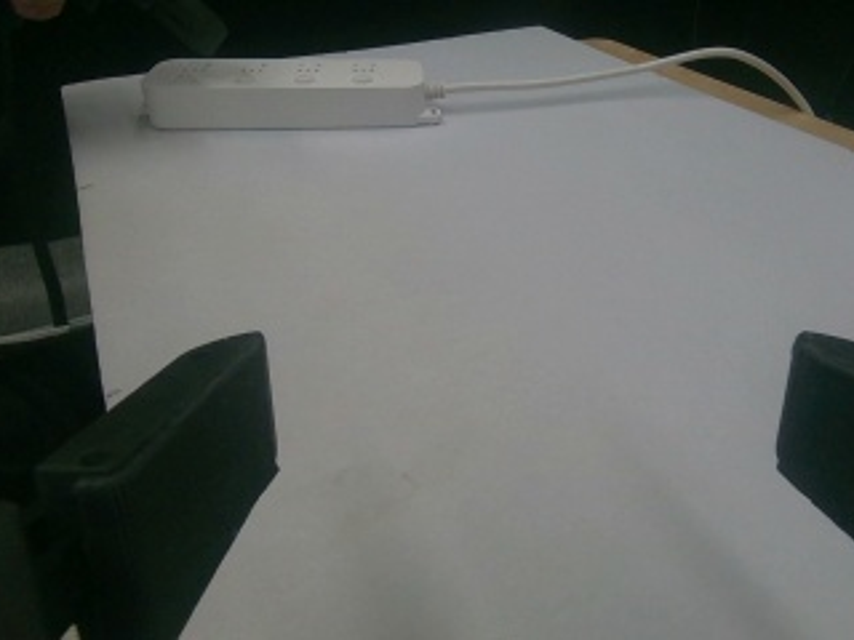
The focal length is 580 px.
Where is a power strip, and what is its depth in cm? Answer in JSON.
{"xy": [329, 92], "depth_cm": 41.8}
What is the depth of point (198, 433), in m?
0.07
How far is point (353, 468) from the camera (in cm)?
20.0
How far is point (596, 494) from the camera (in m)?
0.20
